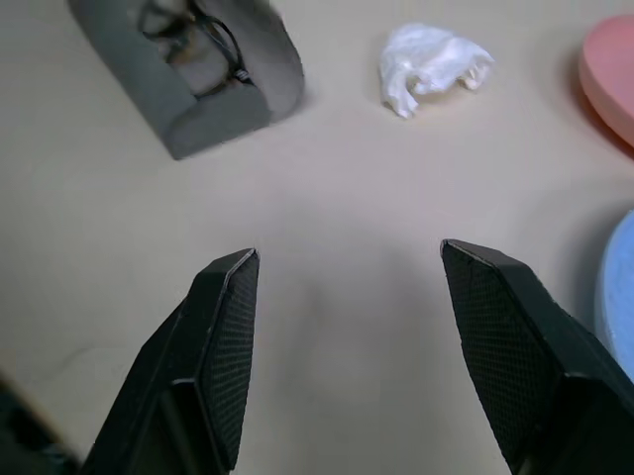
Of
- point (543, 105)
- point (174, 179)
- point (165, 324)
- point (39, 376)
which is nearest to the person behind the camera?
point (165, 324)

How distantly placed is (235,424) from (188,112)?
16.3 centimetres

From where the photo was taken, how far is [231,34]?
0.218m

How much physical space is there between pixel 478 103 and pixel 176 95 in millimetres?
192

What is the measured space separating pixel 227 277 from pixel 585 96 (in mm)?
313

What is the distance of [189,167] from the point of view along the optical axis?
0.661 ft

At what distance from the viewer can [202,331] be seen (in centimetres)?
6.5

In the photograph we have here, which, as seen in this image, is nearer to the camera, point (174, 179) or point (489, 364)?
point (489, 364)

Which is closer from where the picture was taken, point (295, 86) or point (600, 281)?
point (600, 281)

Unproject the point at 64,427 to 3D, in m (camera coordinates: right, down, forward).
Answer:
(-0.083, 0.064, 0.129)

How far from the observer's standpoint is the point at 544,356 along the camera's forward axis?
0.194ft

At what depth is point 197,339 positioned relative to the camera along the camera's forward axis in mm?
63

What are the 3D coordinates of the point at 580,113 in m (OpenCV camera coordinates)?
(0.182, -0.084, 0.267)

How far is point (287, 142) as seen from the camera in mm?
220

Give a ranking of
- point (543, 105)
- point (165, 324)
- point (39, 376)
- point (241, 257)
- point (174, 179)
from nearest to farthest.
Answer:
point (165, 324) → point (241, 257) → point (39, 376) → point (174, 179) → point (543, 105)

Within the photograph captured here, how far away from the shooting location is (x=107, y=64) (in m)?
0.234

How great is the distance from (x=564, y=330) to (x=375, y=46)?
0.912ft

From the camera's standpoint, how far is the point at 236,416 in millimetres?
73

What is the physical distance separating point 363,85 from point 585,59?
15.4 cm

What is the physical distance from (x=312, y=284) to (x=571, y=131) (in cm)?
21.5

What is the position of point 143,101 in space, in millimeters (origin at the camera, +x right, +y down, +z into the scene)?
(-93, -73, 211)

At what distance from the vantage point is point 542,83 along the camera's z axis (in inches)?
11.17

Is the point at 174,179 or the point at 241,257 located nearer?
the point at 241,257
